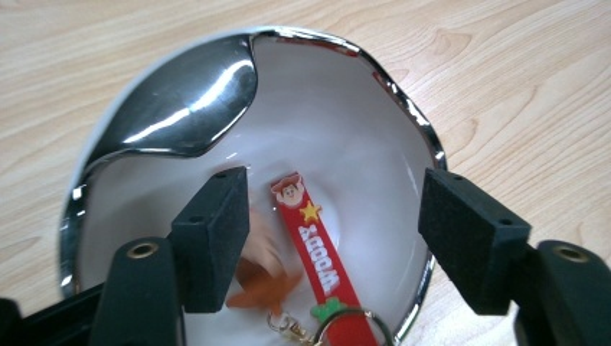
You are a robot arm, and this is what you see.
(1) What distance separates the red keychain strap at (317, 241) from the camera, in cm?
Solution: 14.4 cm
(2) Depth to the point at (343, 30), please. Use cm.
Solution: 24.0 cm
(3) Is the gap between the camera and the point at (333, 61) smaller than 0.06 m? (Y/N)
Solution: N
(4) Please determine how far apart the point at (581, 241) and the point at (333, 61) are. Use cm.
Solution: 21.3 cm
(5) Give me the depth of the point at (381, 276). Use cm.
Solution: 13.7 cm
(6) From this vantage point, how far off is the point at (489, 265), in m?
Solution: 0.069 m
